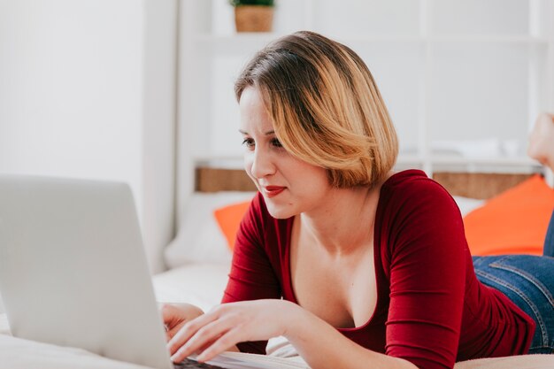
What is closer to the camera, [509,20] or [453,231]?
[453,231]

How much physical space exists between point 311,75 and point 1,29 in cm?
195

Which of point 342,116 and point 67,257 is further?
point 342,116

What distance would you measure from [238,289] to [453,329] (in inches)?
17.7

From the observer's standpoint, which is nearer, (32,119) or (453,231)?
(453,231)

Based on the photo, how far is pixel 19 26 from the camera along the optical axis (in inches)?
105

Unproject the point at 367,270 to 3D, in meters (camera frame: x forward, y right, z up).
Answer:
(1.21, 0.15, -0.14)

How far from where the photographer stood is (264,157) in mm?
1104

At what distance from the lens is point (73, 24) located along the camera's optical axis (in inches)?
102

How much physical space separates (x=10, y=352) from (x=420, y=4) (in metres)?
2.24

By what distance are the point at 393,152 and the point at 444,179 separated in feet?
5.18

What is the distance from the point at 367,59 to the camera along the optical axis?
2854 millimetres

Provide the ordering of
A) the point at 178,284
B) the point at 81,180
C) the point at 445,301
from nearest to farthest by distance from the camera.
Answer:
1. the point at 81,180
2. the point at 445,301
3. the point at 178,284

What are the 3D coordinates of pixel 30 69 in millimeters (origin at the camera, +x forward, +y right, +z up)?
(2658, -889, 415)

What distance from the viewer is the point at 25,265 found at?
3.06 feet

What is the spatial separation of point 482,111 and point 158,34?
1.21 metres

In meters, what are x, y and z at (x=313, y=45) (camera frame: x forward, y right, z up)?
(1.14, 0.06, 0.22)

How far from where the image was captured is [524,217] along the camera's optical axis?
2.31m

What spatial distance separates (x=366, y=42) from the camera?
2703 millimetres

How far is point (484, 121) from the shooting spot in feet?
8.88

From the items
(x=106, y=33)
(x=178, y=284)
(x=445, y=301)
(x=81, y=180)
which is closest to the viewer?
(x=81, y=180)

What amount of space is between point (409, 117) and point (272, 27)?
63 centimetres

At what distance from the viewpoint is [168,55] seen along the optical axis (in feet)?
9.00
